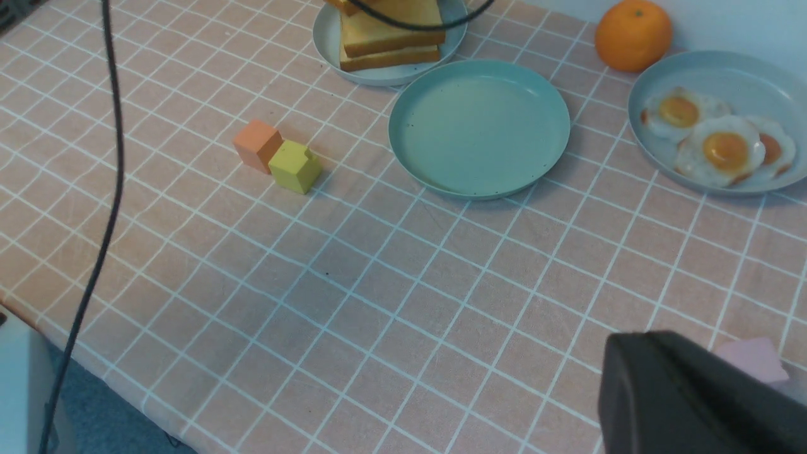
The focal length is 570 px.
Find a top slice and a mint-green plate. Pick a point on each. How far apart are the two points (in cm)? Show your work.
Top slice: pixel (371, 36), depth ≈ 65.8 cm
Mint-green plate: pixel (480, 125), depth ≈ 62.7 cm
Difference in the image plane ≈ 16.3 cm
Depth difference = 65.8 - 62.7 = 3.1 cm
Straight-line distance = √(difference in the image plane² + depth difference²) = √(16.3² + 3.1²) = 16.6 cm
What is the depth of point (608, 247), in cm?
53.3
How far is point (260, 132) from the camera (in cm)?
59.1
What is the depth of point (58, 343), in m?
0.526
